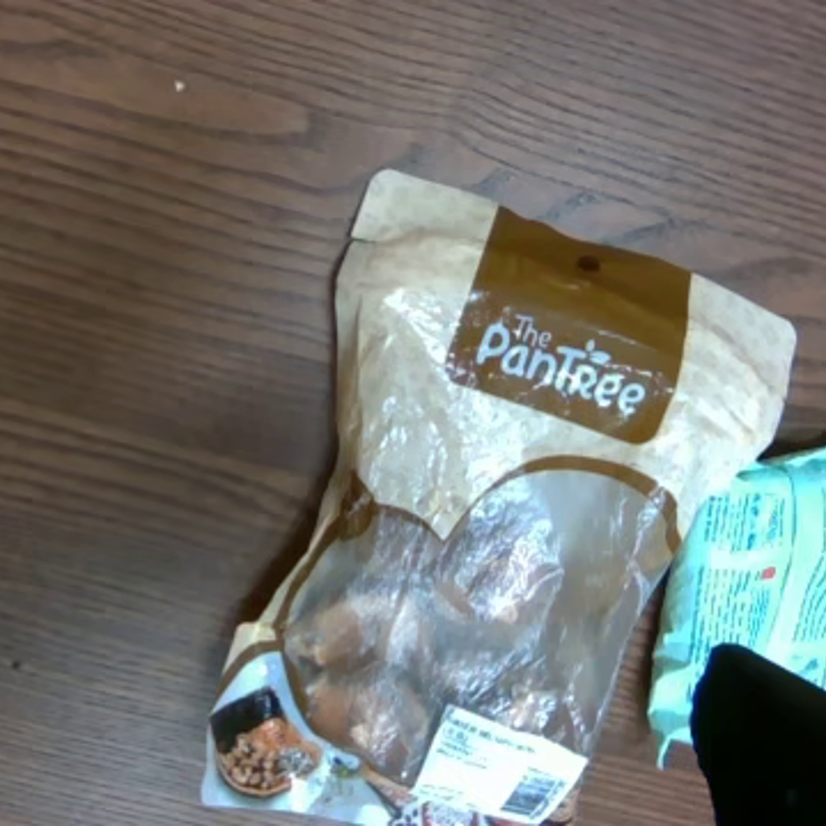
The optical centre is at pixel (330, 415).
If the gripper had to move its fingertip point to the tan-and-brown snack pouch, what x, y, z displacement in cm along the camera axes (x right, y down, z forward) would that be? (7.4, -4.5, 13.7)
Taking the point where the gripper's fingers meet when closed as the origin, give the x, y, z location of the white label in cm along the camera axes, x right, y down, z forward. (5.9, 8.6, 15.3)
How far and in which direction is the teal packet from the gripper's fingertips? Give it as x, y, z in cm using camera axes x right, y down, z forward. (15.7, 1.8, 15.9)
